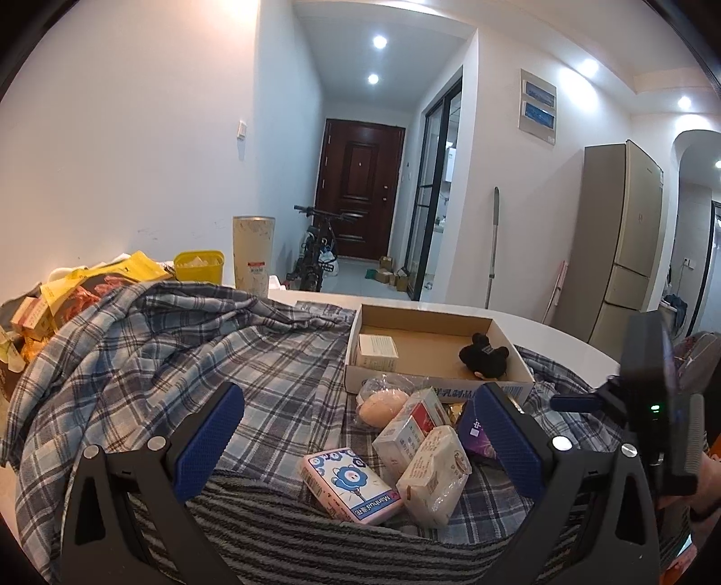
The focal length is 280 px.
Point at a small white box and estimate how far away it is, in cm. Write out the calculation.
Pixel: (376, 354)
Endpoints: (357, 351), (398, 354)
Span in pixels = √((398 - 357)² + (354 - 351)²) = 41 px
Real span ≈ 4.6 cm
Depth = focal length · real span / span in pixels = 280 · 4.6 / 41 = 31.4 cm
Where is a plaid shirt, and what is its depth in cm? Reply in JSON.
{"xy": [134, 364], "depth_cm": 22.5}
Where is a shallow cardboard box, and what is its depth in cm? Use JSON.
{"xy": [429, 340], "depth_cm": 44.4}
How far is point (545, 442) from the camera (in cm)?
6.4
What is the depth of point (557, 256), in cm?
159.0
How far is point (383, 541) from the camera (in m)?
0.117
